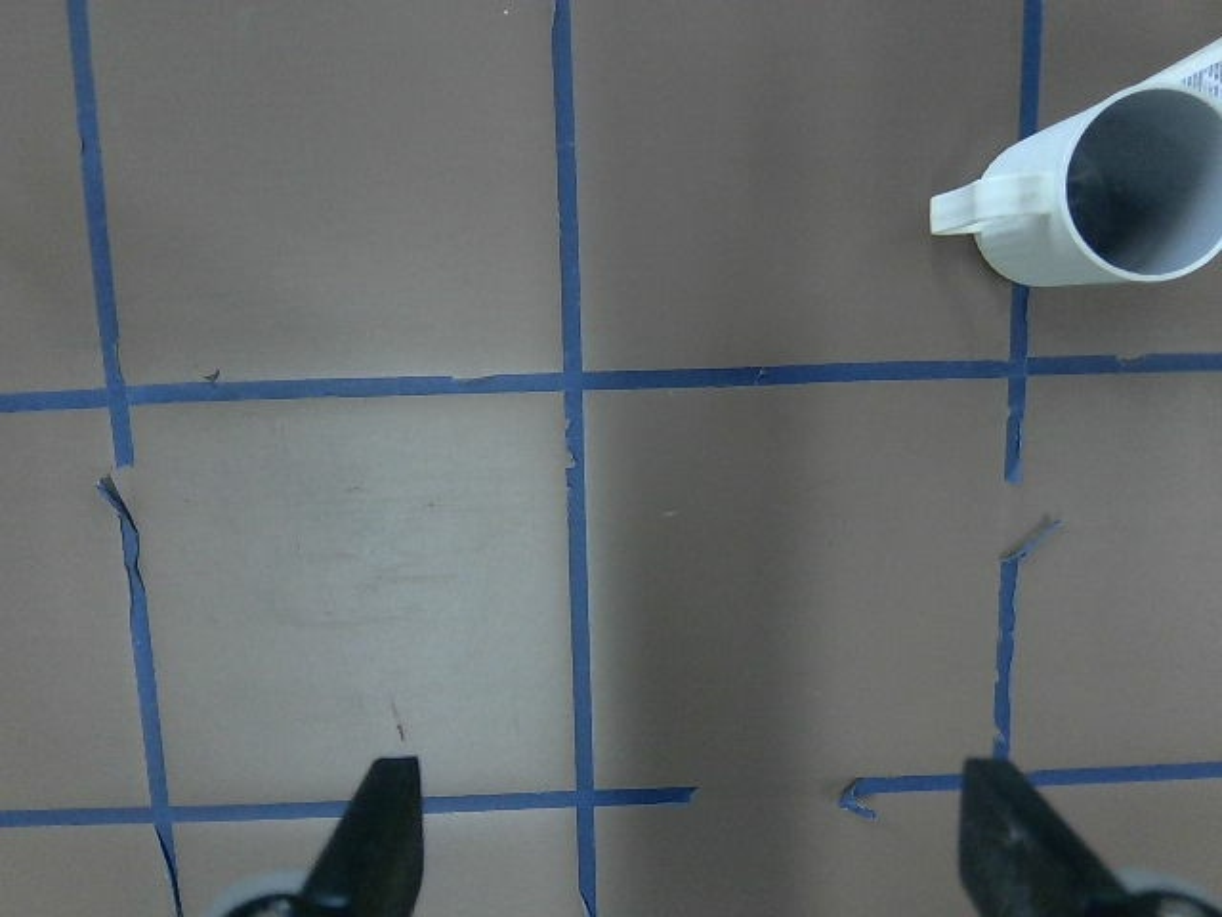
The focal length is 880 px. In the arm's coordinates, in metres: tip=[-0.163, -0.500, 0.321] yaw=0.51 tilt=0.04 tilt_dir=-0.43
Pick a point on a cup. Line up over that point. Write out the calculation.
Cup: at (1108, 188)
Where the gripper would land: (625, 484)
Error right in the image: about 0.252 m
Error up in the image: about 0.154 m
Image right, in the arm's axes = (cos(yaw), sin(yaw)) = (cos(0.51), sin(0.51)) = (0.873, 0.488)
Image up, in the arm's axes = (-sin(yaw), cos(yaw)) = (-0.488, 0.873)
Move = error right * image right + error up * image up = 0.252 * (0.873, 0.488) + 0.154 * (-0.488, 0.873) = (0.145, 0.257) m
Goal = tip + move = (-0.163, -0.500) + (0.145, 0.257) = (-0.018, -0.243) m
Length of the move = sqrt(0.145^2 + 0.257^2) = 0.295 m
Lined up before the move (within 0.02 m)? 0.295 >= 0.02, so no
